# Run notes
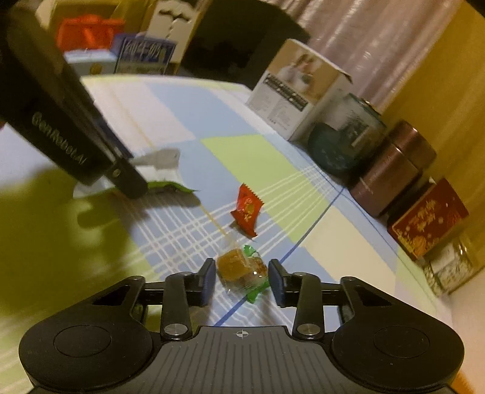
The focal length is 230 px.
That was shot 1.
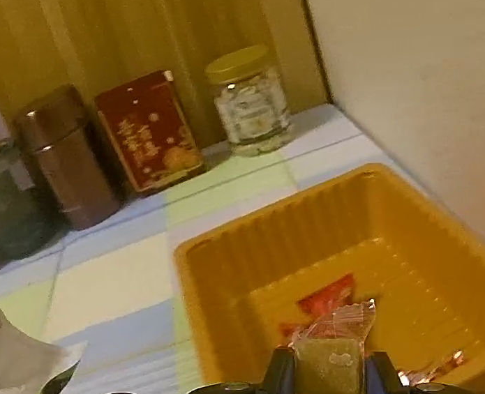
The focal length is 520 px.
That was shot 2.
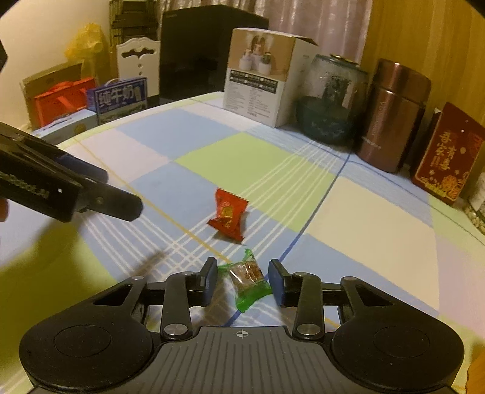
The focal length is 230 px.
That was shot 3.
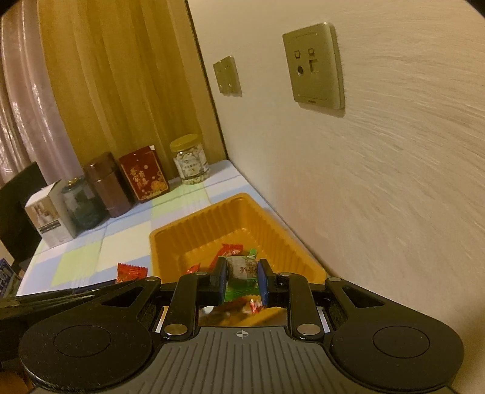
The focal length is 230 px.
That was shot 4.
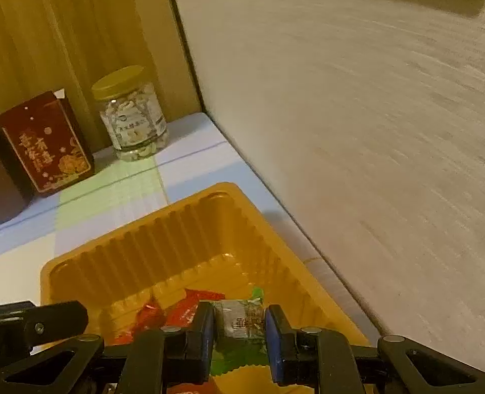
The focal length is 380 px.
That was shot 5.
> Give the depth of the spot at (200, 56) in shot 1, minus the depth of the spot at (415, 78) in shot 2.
0.229 m.
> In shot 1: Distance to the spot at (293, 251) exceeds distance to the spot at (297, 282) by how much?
About 0.129 m.
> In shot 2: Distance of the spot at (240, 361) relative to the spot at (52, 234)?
About 0.496 m.
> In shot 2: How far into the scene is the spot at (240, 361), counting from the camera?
About 0.384 m.
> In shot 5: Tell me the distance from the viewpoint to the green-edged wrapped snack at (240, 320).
About 0.131 m.
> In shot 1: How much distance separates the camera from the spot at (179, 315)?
About 0.064 m.
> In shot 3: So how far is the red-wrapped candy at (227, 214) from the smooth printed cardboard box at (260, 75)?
About 0.304 m.
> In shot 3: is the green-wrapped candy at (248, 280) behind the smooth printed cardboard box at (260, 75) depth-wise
No.
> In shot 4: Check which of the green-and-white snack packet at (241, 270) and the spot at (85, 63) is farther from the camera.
The spot at (85, 63).
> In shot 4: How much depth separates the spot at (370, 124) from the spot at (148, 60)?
About 0.396 m.
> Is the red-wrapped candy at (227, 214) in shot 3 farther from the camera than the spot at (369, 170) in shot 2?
No.
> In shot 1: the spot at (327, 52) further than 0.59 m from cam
Yes.
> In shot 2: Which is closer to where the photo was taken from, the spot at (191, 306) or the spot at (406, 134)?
The spot at (191, 306).
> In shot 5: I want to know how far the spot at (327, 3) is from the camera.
About 0.190 m.
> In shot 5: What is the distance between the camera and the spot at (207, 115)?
About 0.690 m.
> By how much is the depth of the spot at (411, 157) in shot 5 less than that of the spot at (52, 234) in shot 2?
0.602 m.
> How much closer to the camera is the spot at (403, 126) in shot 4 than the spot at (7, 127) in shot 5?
0.386 m.
